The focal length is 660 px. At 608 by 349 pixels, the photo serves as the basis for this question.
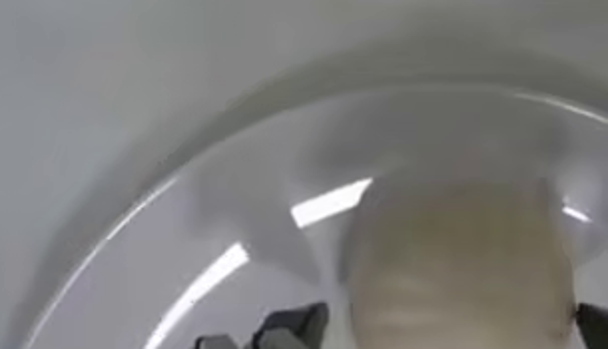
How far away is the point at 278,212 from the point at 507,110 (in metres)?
0.088

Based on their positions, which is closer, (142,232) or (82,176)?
(142,232)

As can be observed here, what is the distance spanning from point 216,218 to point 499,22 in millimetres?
131

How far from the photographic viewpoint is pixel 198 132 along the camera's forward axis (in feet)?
0.845

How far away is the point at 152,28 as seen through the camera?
0.852ft

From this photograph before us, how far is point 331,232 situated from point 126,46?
0.339 ft

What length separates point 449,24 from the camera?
0.253 metres

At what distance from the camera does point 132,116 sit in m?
0.259

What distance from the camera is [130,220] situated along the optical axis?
0.229 metres

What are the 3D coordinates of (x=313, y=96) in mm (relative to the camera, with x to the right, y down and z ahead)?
(5, -30, 255)

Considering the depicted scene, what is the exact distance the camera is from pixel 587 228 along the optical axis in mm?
232

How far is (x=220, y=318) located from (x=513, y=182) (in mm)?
114

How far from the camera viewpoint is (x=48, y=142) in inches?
10.23

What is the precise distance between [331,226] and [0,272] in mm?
119

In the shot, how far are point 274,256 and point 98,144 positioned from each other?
7.8 cm

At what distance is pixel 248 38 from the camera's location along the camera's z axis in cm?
25.8

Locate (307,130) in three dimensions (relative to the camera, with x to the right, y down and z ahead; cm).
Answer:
(0.2, -1.5, 23.0)

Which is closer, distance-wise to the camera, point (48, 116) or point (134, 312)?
point (134, 312)

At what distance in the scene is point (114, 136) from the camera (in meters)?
0.259

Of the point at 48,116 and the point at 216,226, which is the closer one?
the point at 216,226

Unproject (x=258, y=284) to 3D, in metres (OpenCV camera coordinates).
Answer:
(-0.015, 0.039, 0.240)
